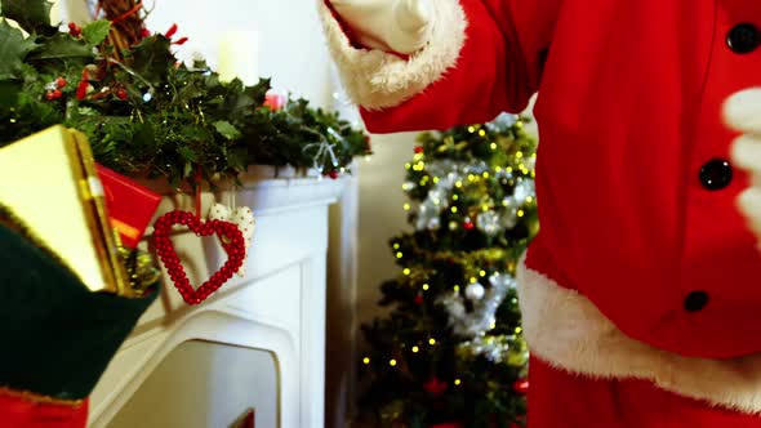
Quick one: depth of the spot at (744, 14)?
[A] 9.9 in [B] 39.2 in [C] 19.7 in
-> B
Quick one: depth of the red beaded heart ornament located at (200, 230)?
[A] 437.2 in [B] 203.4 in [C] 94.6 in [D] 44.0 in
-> D
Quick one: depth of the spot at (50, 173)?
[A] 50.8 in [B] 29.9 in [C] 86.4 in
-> B
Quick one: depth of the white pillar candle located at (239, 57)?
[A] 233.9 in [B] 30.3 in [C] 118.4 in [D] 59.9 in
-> D
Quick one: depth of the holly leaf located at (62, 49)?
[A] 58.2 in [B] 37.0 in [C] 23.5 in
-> B
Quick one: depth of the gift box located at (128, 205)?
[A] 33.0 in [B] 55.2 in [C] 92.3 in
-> A
